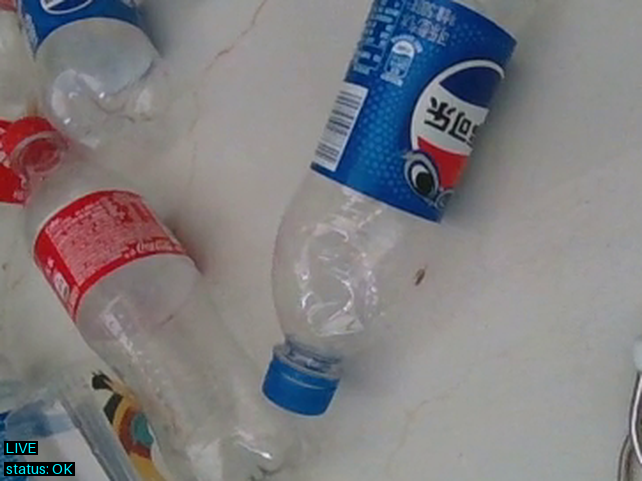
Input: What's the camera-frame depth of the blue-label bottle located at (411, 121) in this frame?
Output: 25.4 centimeters
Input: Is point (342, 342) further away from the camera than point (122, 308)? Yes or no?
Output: no
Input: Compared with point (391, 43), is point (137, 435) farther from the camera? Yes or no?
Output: yes
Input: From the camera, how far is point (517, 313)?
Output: 28.1 centimeters
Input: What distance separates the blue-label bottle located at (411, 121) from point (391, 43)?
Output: 2.9 centimeters
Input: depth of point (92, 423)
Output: 32.3 centimeters
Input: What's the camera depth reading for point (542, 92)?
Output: 28.4 centimeters
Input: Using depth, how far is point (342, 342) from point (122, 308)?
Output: 10.5 centimeters
